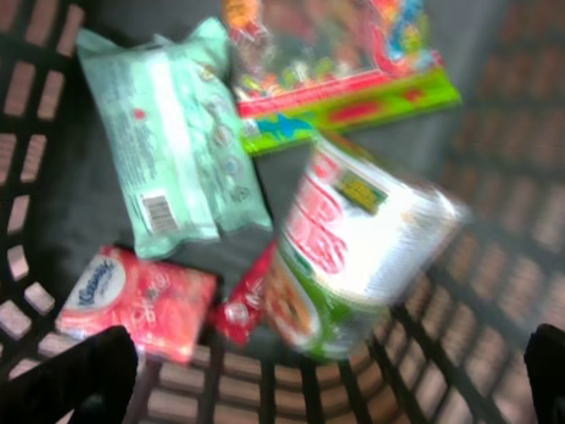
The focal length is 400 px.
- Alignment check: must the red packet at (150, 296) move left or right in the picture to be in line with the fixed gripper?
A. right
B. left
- A. right
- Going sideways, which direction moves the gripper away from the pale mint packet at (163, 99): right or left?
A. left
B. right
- B. right
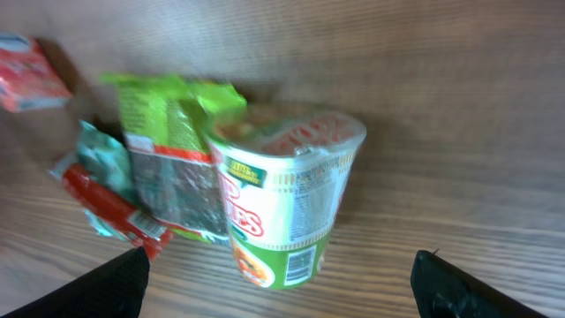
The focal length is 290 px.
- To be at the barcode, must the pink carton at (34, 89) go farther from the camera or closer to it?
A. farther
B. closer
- B. closer
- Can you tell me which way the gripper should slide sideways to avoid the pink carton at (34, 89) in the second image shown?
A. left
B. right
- B. right
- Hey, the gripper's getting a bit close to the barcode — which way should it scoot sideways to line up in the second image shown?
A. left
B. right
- B. right
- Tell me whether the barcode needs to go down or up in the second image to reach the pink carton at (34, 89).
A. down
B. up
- B. up
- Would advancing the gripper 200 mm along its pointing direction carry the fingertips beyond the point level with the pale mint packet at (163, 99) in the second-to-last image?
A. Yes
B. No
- A. Yes
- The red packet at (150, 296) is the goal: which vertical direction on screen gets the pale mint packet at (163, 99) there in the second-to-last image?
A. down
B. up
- A. down
